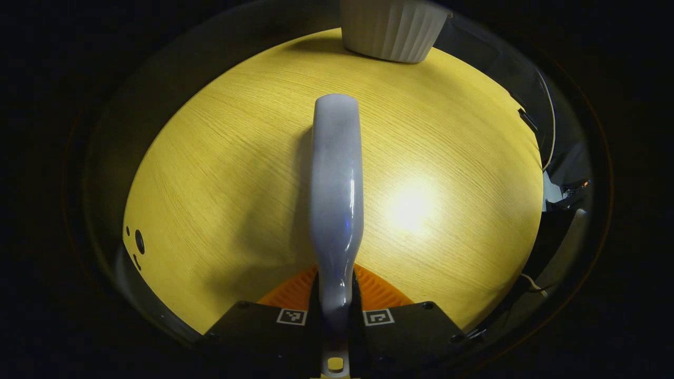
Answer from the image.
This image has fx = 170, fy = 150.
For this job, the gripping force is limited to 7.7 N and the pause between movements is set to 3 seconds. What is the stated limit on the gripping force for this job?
The gripping force is limited to 7.7 N.
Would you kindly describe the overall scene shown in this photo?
The photo is a wide, rounded view over a yellow wood-grain surface with a bright reflection on it. A long, smooth, pale grey object extends forward from between the orange fingers of the gripper, and a white ribbed container stands at the far edge. The surroundings are dark, with some thin pale cables visible to the right.
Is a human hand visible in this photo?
No, a human hand is not visible.
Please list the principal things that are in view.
In view are a yellow wood-grain surface, a long pale grey object, a white ribbed container, orange gripper fingers, two black-and-white square markers and thin pale cables.
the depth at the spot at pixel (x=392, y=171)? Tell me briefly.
Around 156 mm.
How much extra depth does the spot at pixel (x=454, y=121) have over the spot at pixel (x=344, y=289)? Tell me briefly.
Close to 86 mm.
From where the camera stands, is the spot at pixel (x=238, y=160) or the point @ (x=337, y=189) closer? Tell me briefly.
The point @ (x=337, y=189) is nearer.
